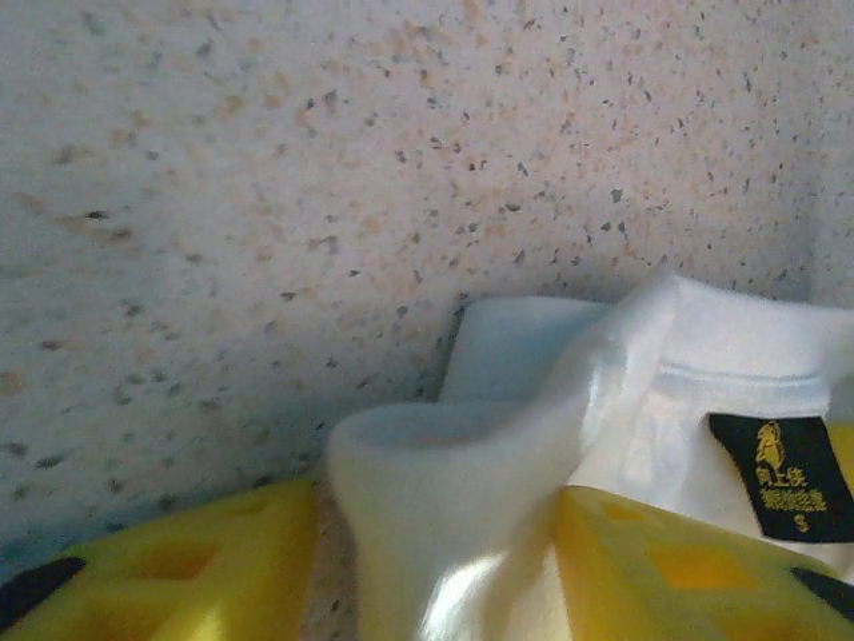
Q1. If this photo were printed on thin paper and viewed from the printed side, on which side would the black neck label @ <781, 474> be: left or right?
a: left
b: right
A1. b

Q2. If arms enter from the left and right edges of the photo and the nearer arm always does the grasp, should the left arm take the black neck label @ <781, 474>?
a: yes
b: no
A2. b

